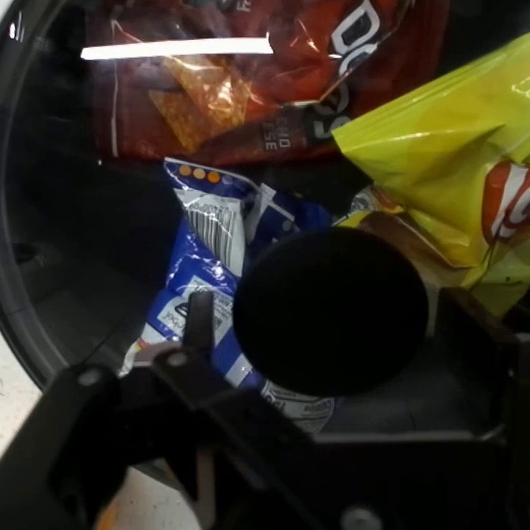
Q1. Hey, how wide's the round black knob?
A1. 54mm.

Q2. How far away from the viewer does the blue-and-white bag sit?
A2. 241mm.

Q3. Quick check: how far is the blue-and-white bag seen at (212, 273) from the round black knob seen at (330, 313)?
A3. 99mm.

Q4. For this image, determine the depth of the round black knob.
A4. 149mm.

